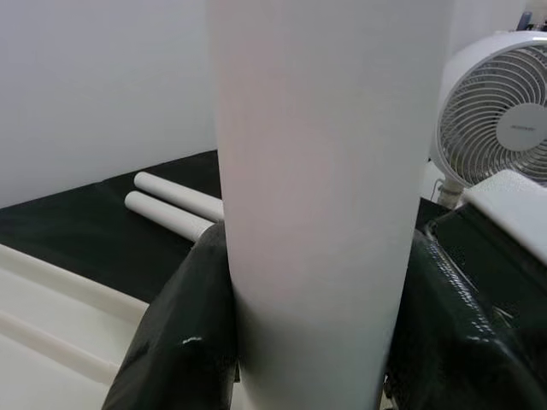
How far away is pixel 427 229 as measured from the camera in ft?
0.295

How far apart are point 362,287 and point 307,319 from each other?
1.1 centimetres

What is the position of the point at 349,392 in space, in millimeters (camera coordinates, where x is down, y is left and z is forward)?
(36, -14, 68)

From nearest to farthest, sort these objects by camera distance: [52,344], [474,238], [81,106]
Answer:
[474,238] → [52,344] → [81,106]

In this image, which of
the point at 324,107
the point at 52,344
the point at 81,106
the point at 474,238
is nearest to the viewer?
the point at 324,107

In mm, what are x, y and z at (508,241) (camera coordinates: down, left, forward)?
(8, -50, 74)

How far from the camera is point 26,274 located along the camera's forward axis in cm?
32.3

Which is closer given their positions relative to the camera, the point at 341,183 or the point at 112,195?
the point at 341,183

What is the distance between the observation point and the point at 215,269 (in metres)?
0.066

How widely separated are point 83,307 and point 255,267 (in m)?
0.287

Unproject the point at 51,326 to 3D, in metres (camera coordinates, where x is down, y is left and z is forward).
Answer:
(0.095, 0.176, 0.271)

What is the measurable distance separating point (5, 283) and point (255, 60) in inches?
14.43

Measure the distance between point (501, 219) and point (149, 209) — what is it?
0.406 meters

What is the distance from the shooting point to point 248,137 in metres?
0.056

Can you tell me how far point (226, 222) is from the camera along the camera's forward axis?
2.50 inches

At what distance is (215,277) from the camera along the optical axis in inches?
2.53

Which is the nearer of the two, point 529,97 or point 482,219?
point 482,219

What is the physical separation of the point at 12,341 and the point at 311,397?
0.285m

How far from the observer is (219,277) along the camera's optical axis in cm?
6.5

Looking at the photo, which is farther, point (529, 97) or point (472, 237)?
point (529, 97)

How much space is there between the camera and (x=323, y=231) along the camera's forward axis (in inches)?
2.18

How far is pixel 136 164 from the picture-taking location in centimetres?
50.4

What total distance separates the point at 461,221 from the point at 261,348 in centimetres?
5.6
